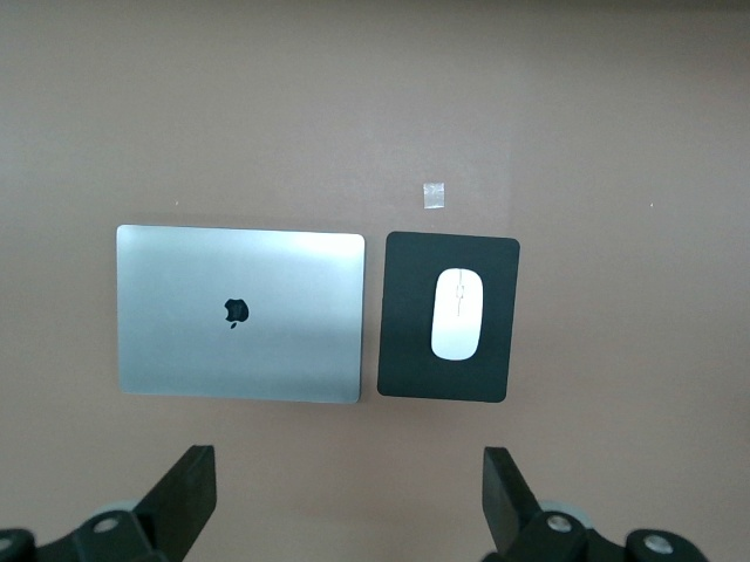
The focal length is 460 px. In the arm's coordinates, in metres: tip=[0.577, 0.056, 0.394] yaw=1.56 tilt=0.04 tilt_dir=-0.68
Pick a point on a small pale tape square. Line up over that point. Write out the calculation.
Small pale tape square: at (434, 196)
Going straight down, the gripper lands at: (379, 296)
Offset right in the image ≈ 0.069 m
Offset up in the image ≈ 0.121 m
Image right, in the arm's axes = (cos(yaw), sin(yaw)) = (cos(1.56), sin(1.56)) = (0.011, 1.000)
Image up, in the arm's axes = (-sin(yaw), cos(yaw)) = (-1.000, 0.011)
Move = offset right × image right + offset up × image up = 0.069 × (0.011, 1.000) + 0.121 × (-1.000, 0.011) = (-0.120, 0.070) m
Goal = tip + move = (0.577, 0.056) + (-0.120, 0.070) = (0.457, 0.126) m
Length of the move = √((-0.120)² + 0.070²) = 0.139 m
Lined up before moving (within 0.02 m)? 0.139 ≥ 0.02, so no
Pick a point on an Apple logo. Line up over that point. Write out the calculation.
Apple logo: at (237, 312)
Going straight down, the gripper lands at: (379, 296)
Offset right in the image ≈ -0.175 m
Offset up in the image ≈ -0.014 m
Image right, in the arm's axes = (cos(yaw), sin(yaw)) = (cos(1.56), sin(1.56)) = (0.011, 1.000)
Image up, in the arm's axes = (-sin(yaw), cos(yaw)) = (-1.000, 0.011)
Move = offset right × image right + offset up × image up = -0.175 × (0.011, 1.000) + (-0.014) × (-1.000, 0.011) = (0.012, -0.175) m
Goal = tip + move = (0.577, 0.056) + (0.012, -0.175) = (0.589, -0.119) m
Length of the move = √(0.012² + (-0.175)²) = 0.175 m
Lined up before moving (within 0.02 m)? 0.175 ≥ 0.02, so no
